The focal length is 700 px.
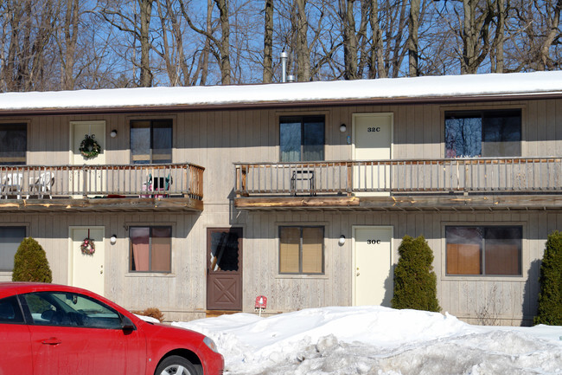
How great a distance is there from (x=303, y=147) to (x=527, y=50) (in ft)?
53.4

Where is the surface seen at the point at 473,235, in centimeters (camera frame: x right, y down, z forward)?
(491, 121, 1789)

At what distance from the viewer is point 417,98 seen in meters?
17.2

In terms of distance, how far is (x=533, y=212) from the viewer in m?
17.5

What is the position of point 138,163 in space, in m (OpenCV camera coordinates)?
(-4.04, -0.69, 19.88)

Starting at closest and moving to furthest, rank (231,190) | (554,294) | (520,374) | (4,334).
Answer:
1. (4,334)
2. (520,374)
3. (554,294)
4. (231,190)

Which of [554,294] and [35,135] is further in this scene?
[35,135]

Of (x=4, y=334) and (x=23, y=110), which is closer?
(x=4, y=334)

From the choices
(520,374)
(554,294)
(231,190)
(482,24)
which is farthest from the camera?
(482,24)

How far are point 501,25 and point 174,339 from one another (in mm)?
23473

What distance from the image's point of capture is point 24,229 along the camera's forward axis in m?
20.0

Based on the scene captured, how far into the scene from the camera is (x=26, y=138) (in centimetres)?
2028

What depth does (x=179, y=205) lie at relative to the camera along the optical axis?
1788 cm

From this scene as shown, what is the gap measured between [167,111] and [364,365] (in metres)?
10.9

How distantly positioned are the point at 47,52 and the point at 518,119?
26.4 metres

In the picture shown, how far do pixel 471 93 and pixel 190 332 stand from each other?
10.7 meters

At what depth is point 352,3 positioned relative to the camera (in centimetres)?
3100

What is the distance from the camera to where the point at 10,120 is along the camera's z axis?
797 inches

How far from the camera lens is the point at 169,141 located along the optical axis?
1967 cm

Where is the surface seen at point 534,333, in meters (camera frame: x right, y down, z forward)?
(4.79, 2.76, 13.21)

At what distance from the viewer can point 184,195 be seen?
18.5 metres

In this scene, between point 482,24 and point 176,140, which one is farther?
point 482,24

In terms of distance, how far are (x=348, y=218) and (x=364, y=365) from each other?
867 centimetres
